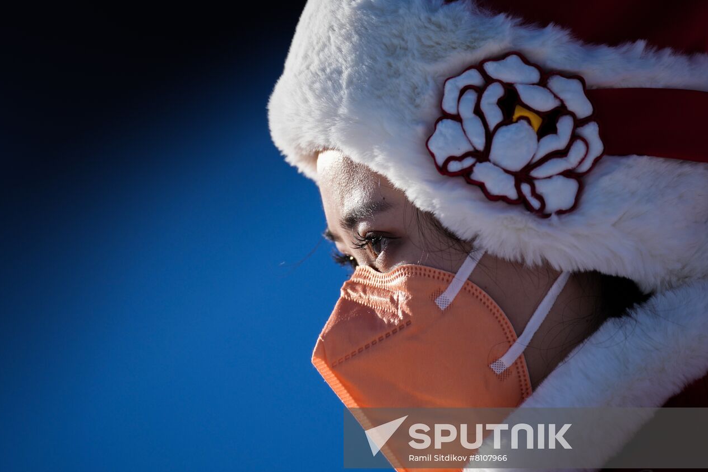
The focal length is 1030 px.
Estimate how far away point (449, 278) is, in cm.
51.6
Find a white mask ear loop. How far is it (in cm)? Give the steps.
Location: (531, 326)
Edge pixels: (497, 373), (568, 273)
Span in pixels = sqrt((568 - 497)**2 + (373 - 273)**2) = 123 px
True span ~ 6.1 cm
Distance from the camera = focal length * true span / span in pixels = 1030 * 6.1 / 123 = 51.1 cm
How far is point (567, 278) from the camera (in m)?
0.508
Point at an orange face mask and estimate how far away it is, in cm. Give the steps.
Location: (425, 346)
Edge pixels: (317, 342), (522, 351)
Span in pixels = sqrt((522 - 317)**2 + (351 - 342)**2) = 205 px
True span ~ 10.4 cm
Distance from the camera = focal length * true span / span in pixels = 1030 * 10.4 / 205 = 52.3 cm
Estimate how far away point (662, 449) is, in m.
0.466
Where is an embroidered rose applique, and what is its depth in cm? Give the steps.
Location: (518, 134)
Edge pixels: (443, 98), (590, 167)
Span in pixels = sqrt((590 - 443)**2 + (167 - 98)**2) = 162 px
True span ~ 7.6 cm
Distance from the camera = focal length * true span / span in pixels = 1030 * 7.6 / 162 = 48.3 cm
